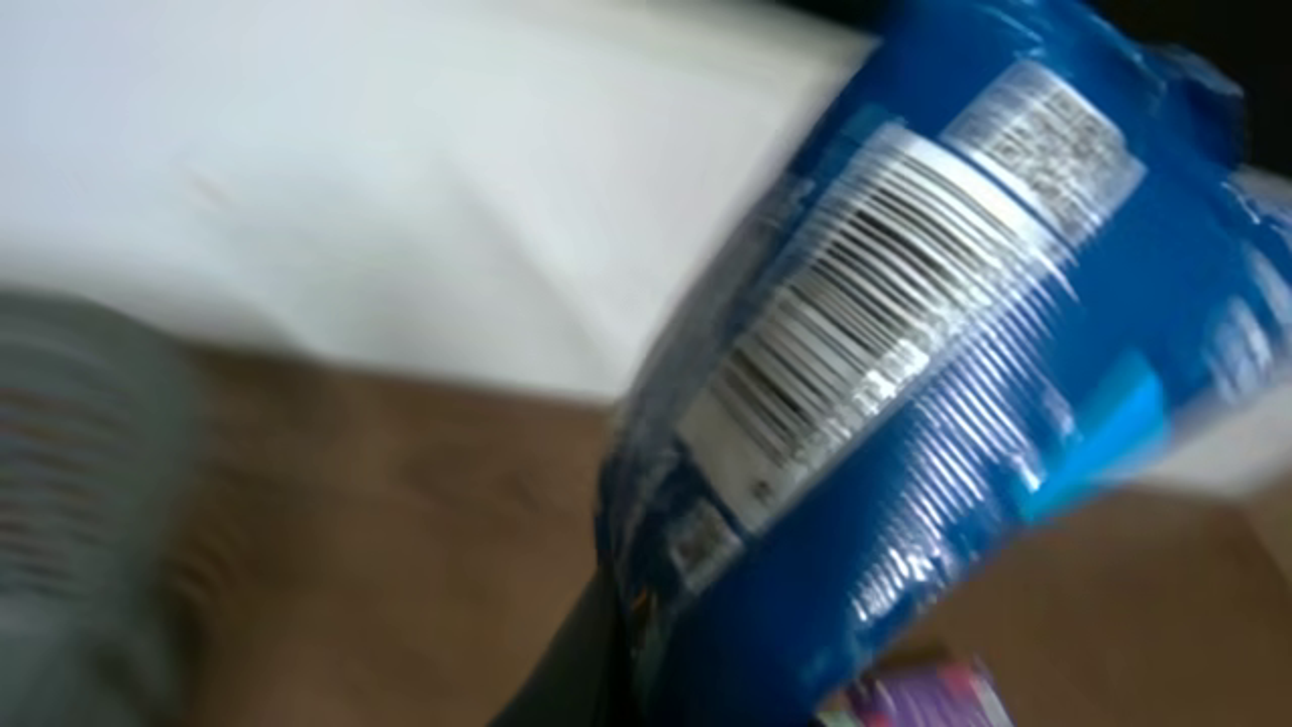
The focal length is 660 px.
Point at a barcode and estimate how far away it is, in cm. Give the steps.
Location: (931, 245)
Opposite edges: (689, 446), (988, 181)
Size in pixels = √((988 - 689)² + (446 - 181)²) = 400 px
Actual size ≈ 4.9 cm
Distance from the camera = focal length · actual size / size in pixels = 660 · 4.9 / 400 = 8.1 cm
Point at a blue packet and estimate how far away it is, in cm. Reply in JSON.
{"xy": [990, 293], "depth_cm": 7.6}
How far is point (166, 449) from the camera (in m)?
0.505
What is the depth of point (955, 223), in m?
0.079
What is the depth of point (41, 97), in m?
0.395
